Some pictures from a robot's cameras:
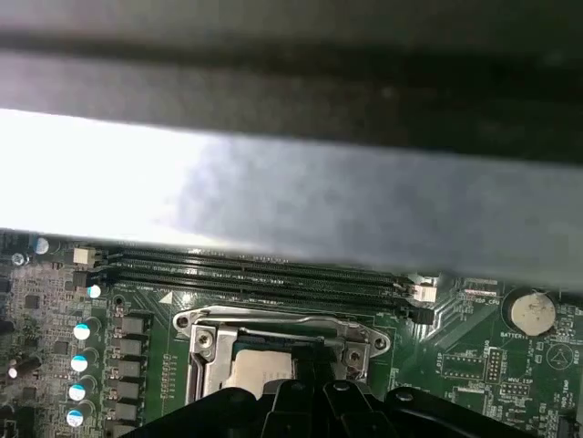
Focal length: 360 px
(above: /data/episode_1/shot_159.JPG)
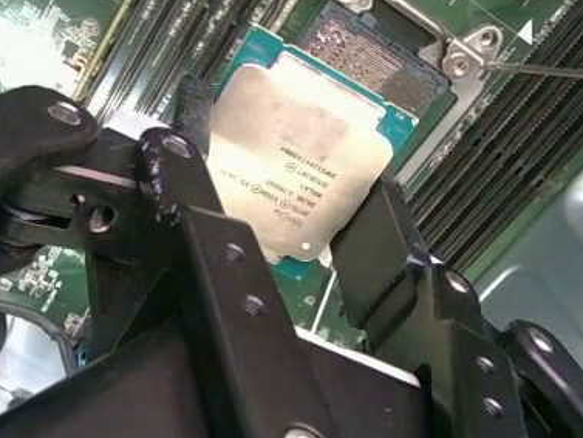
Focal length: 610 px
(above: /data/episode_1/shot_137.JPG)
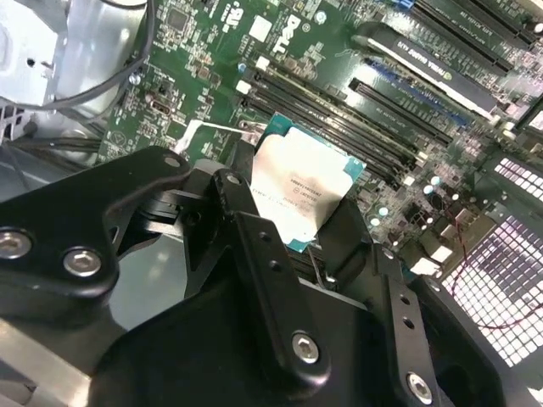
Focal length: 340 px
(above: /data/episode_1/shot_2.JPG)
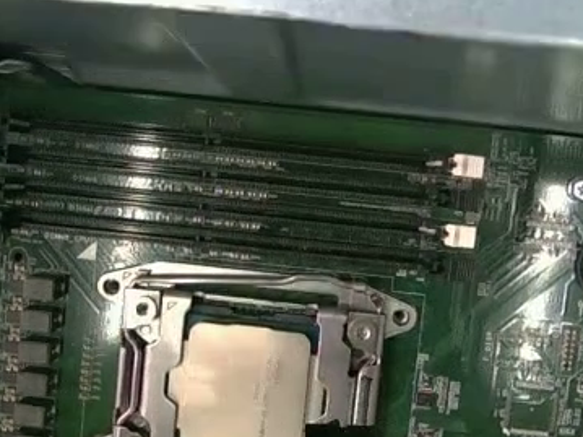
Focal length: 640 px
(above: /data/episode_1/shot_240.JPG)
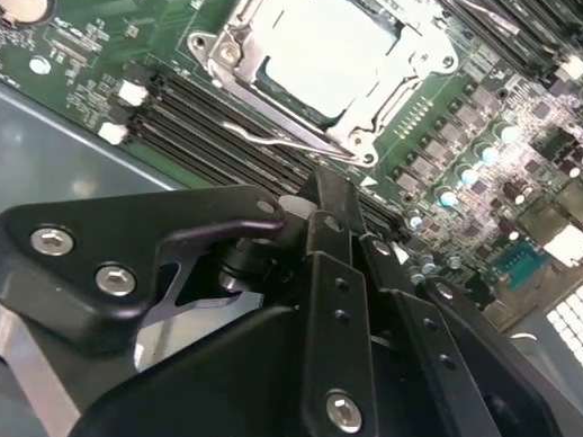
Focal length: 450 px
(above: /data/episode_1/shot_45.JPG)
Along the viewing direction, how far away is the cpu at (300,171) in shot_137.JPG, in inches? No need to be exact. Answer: approx. 6 inches
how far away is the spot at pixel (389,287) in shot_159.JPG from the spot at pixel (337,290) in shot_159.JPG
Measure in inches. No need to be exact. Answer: approx. 1 inch
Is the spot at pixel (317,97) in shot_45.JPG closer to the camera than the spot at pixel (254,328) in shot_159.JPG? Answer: no
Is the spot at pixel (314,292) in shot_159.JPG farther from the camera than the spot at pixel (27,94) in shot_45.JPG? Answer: no
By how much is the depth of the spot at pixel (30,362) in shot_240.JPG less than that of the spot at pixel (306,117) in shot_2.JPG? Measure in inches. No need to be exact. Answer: 2 inches
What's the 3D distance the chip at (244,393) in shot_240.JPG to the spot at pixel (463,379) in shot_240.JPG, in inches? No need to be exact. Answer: approx. 3 inches
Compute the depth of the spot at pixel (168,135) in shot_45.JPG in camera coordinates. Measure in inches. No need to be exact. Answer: approx. 8 inches
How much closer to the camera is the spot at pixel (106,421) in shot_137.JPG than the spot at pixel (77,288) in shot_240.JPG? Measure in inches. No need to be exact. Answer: 6 inches
